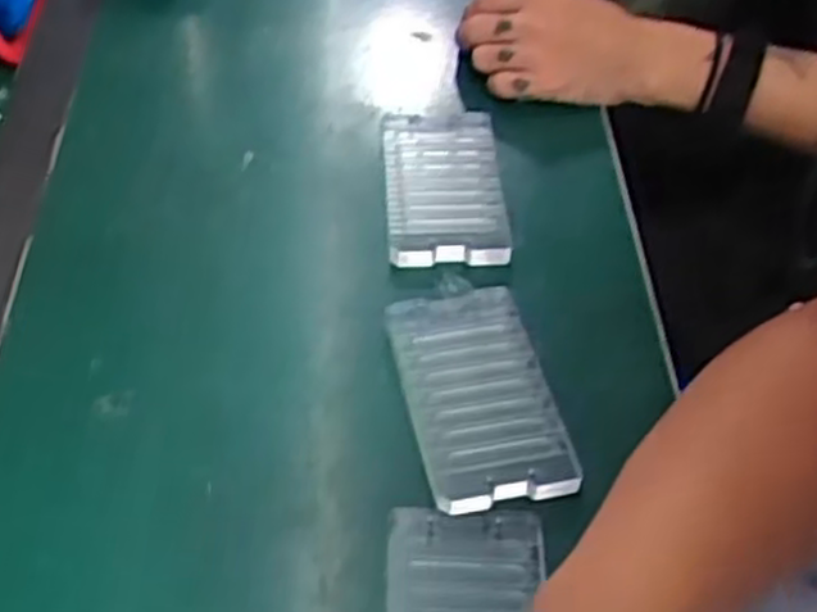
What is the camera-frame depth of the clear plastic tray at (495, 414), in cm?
50.8
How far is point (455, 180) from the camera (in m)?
0.61
